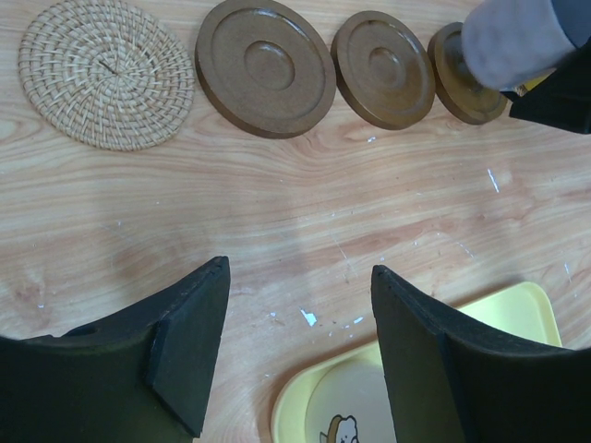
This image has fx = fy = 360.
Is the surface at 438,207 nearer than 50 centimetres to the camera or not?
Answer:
yes
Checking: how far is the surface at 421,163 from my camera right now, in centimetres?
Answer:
Around 33.3 centimetres.
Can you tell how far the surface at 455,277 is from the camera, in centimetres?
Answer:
It's 32.9 centimetres away.
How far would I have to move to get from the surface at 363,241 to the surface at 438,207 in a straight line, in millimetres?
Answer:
Roughly 93 millimetres in a straight line.
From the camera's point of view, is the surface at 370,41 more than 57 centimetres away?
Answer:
no
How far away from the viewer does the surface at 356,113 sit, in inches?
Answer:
Looks like 12.1 inches.
